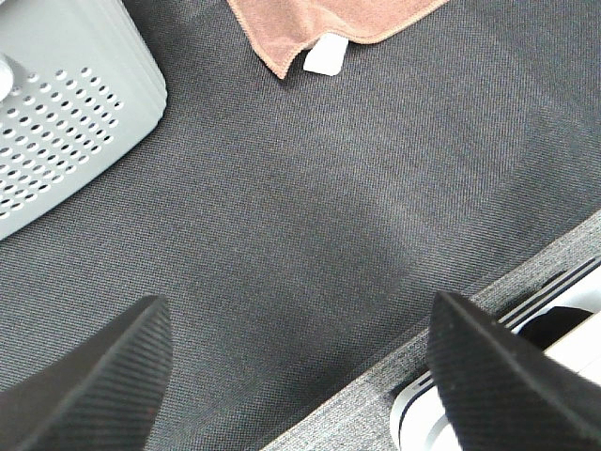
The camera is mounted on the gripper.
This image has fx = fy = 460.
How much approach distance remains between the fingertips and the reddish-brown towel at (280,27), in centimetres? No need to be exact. 29
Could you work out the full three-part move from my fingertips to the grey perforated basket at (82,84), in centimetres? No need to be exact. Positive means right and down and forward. -12, -4, 17
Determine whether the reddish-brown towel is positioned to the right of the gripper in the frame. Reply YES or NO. NO
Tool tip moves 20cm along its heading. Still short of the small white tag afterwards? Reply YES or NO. YES
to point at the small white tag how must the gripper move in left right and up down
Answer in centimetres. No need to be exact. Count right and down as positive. 2, -5
